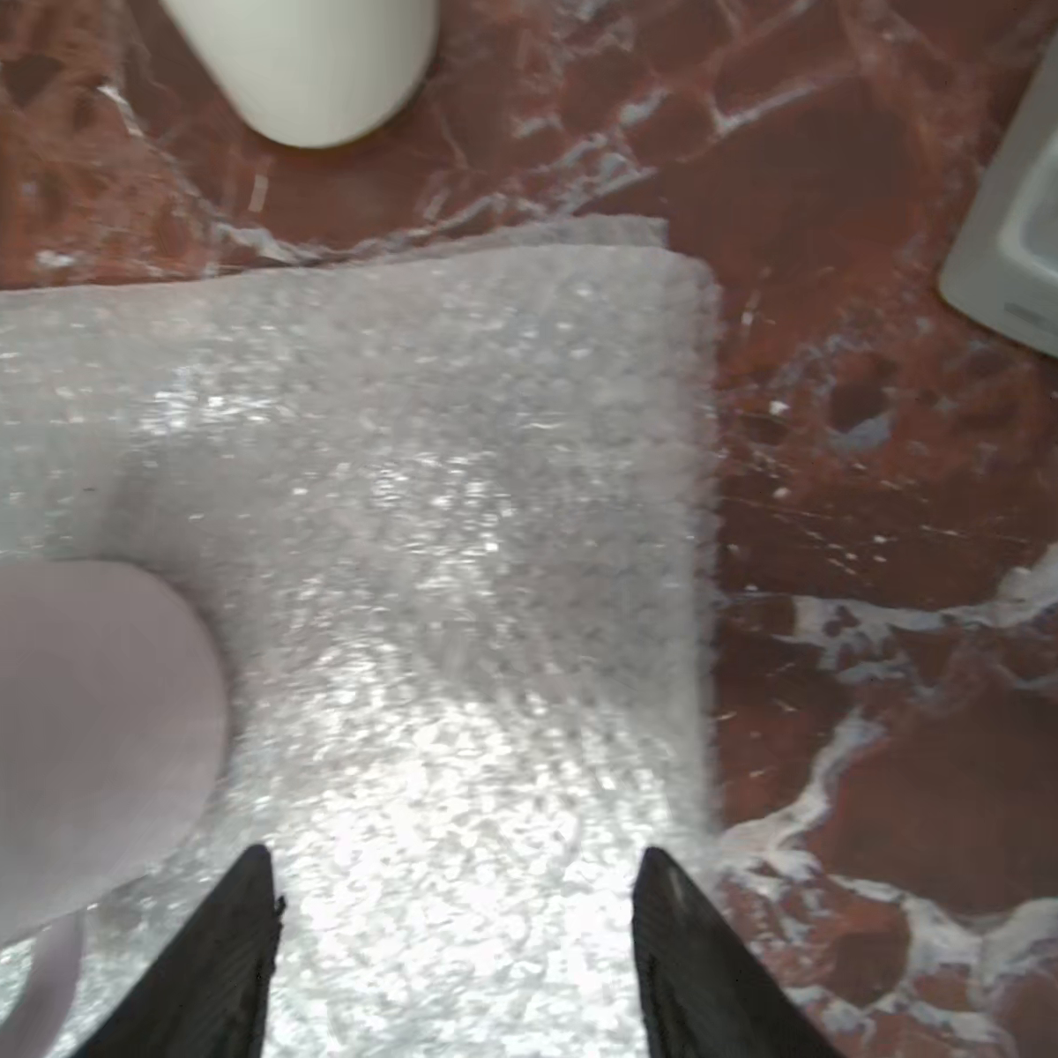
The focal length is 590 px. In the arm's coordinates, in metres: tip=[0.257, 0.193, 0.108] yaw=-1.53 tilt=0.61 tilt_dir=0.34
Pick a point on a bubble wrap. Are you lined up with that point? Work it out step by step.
Bubble wrap: pixel (400, 457)
Going straight down, the gripper lands at: (512, 738)
Error right in the picture ≈ -0.037 m
Error up in the picture ≈ 0.088 m
Picture right, in the arm's axes = (cos(yaw), sin(yaw)) = (cos(-1.53), sin(-1.53)) = (0.041, -0.999)
Picture up, in the arm's axes = (-sin(yaw), cos(yaw)) = (0.999, 0.041)
Move = error right × picture right + error up × picture up = -0.037 × (0.041, -0.999) + 0.088 × (0.999, 0.041) = (0.086, 0.041) m
New position = tip + move = (0.257, 0.193) + (0.086, 0.041) = (0.343, 0.234) m
Distance to move = √(0.086² + 0.041²) = 0.095 m
Lined up (within 0.02 m)? 0.095 ≥ 0.02, so no
